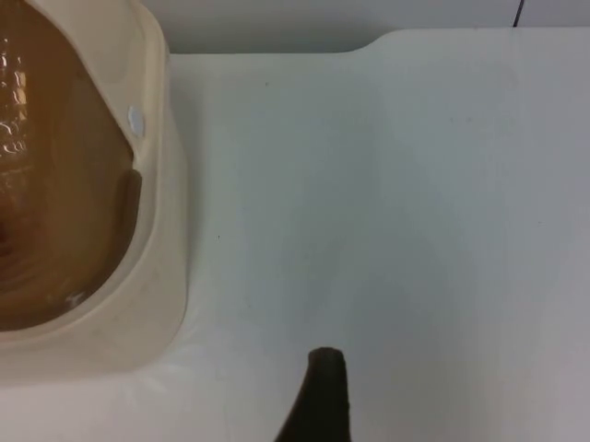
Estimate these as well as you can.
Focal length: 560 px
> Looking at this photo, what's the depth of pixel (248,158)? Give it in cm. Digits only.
49.1
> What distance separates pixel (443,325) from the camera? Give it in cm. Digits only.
40.4
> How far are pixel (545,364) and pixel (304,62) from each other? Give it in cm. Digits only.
33.6
